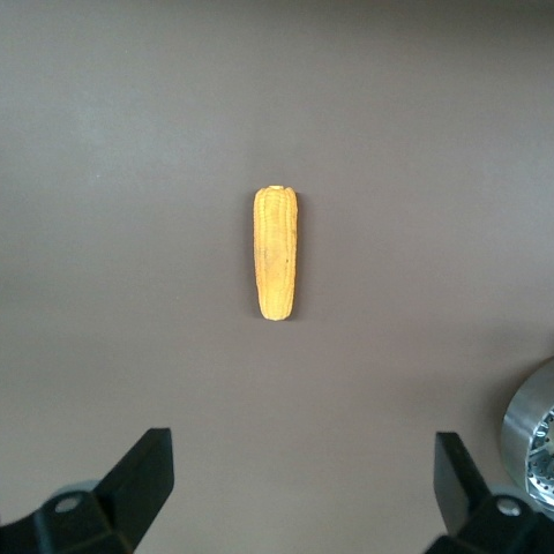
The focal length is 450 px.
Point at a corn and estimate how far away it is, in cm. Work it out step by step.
Position in the image: (274, 207)
Edge pixels: (275, 186), (275, 320)
Size in pixels = 320 - 186 = 134 px
Actual size ≈ 15.7 cm
Distance = focal length × actual size / size in pixels = 450 × 15.7 / 134 = 52.7 cm
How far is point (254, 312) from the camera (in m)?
0.565
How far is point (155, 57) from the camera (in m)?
0.519
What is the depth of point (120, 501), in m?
0.114
